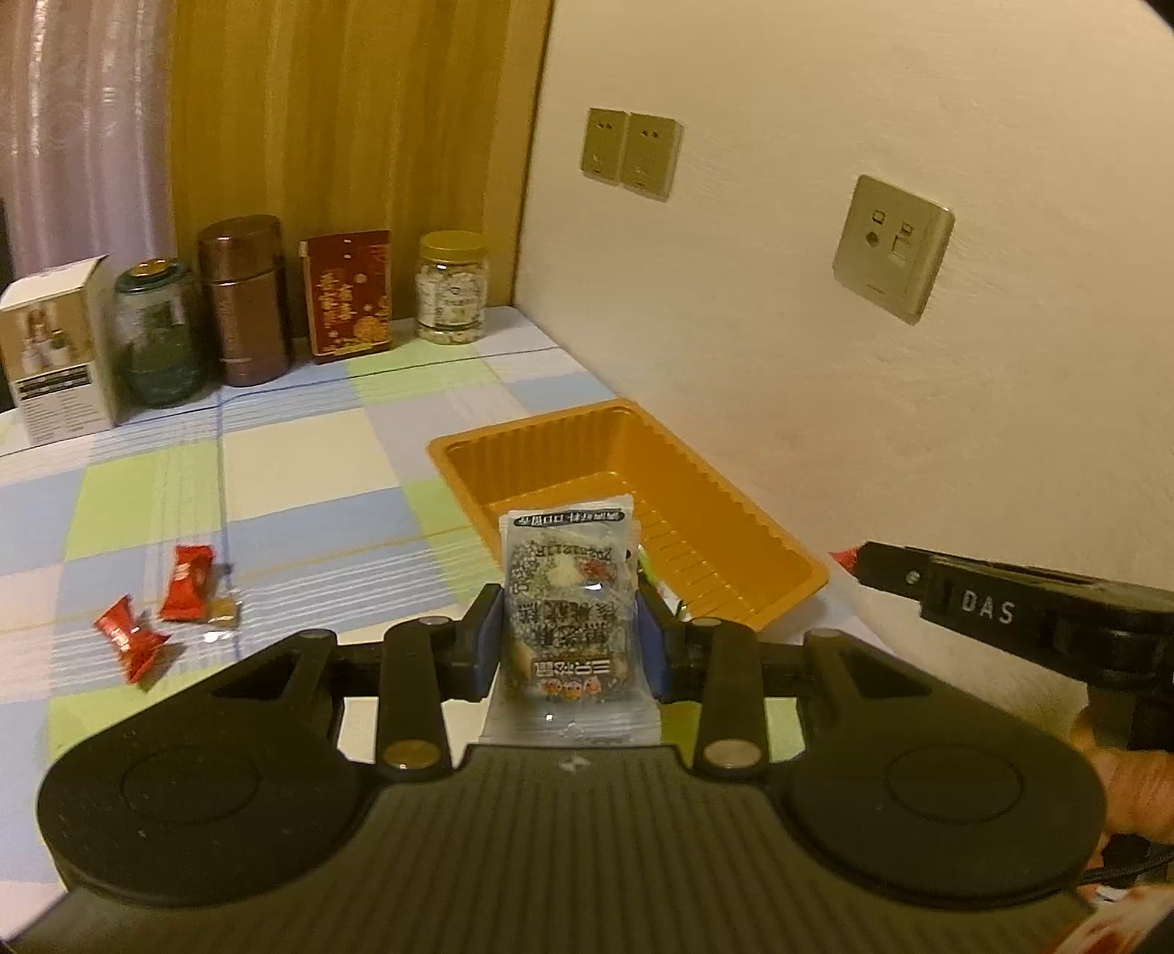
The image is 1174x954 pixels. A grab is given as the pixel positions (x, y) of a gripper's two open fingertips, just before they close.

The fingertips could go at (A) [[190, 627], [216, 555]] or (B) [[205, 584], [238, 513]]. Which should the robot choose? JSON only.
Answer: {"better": "A", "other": "finger_hits_object"}

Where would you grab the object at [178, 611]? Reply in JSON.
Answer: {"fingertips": [[161, 580], [226, 586]]}

